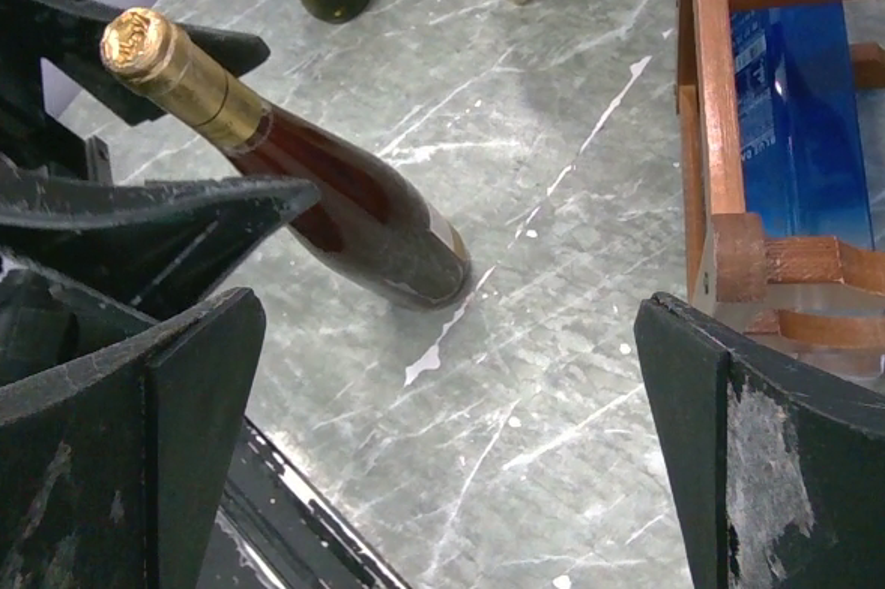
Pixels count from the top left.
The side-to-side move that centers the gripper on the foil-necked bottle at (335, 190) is 6 cm left.
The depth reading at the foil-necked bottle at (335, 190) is 33 cm.
